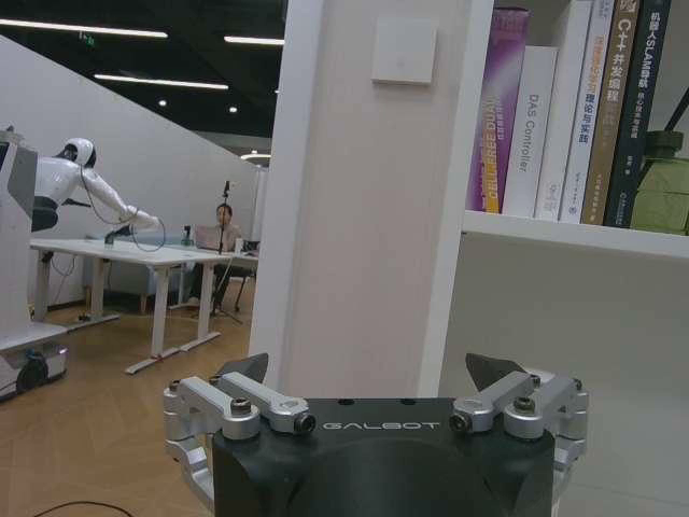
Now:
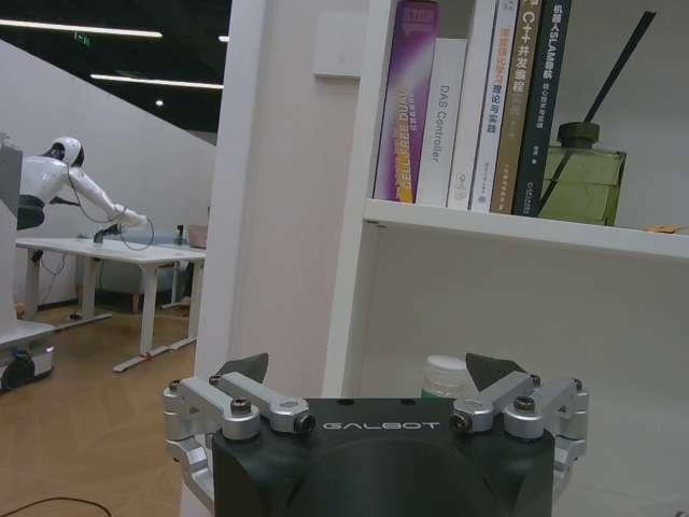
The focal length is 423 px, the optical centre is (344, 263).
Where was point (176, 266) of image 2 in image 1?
[182, 267]
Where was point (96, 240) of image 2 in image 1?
[107, 241]
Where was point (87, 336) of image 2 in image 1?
[97, 337]
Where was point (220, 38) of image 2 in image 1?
[225, 38]
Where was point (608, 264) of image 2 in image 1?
[674, 272]
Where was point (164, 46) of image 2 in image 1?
[168, 47]
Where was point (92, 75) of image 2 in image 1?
[95, 75]
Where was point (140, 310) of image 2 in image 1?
[149, 311]
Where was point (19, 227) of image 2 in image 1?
[34, 229]
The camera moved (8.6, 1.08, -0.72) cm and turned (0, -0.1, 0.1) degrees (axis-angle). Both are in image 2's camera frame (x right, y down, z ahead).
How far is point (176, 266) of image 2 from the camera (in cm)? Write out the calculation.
Same point in image 1: (182, 267)
Lens distortion: small
Corrected for the turn = (182, 267) rotated by (0, 0.1, -0.1) degrees = (183, 267)
Disparity in x = 183 - 176 = 7 px, too small to triangulate
Depth by eye: about 449.8 cm
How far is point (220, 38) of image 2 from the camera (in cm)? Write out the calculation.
Same point in image 1: (225, 38)
Lens distortion: small
Corrected for the turn = (225, 38) rotated by (0, 0.1, -0.1) degrees = (225, 38)
Disparity in x = 225 - 220 = 5 px, too small to triangulate
Depth by eye: about 577.8 cm
